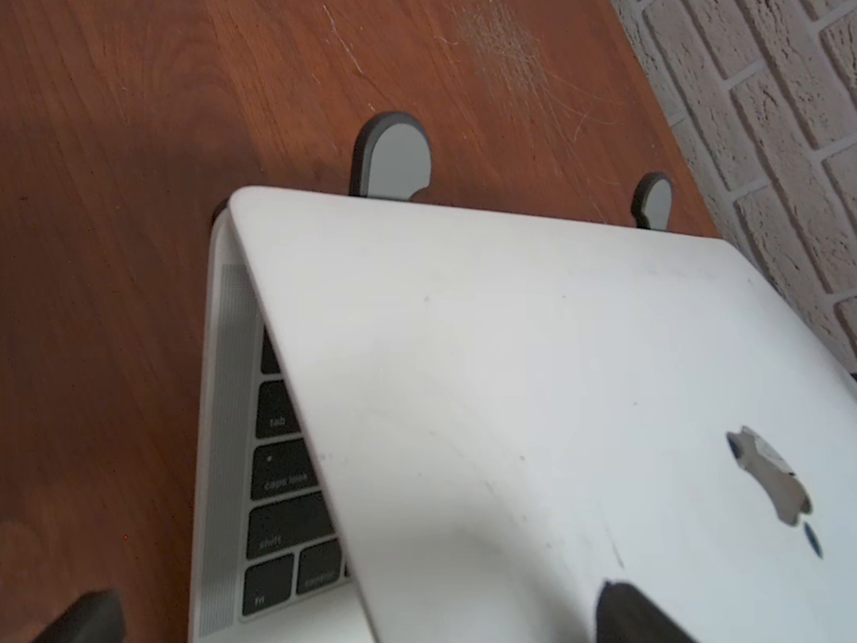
left or right of the jaws: the laptop lid
Tell me briefly.
=> Right, no doubt.
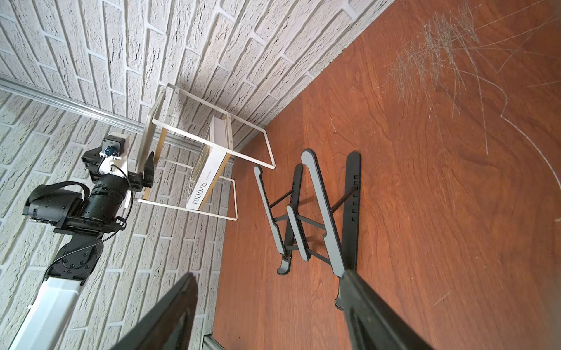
left or right of the jaws: the folding stand at x=342, y=254
Tell me briefly.
=> Right, no doubt.
